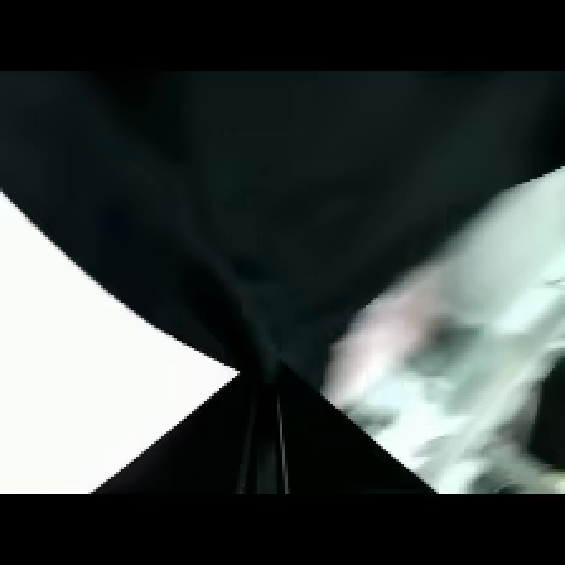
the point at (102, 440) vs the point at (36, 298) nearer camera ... The point at (36, 298)
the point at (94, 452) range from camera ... 9.4in
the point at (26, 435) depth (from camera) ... 8.6in
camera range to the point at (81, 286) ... 8.6in
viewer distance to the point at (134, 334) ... 9.6in
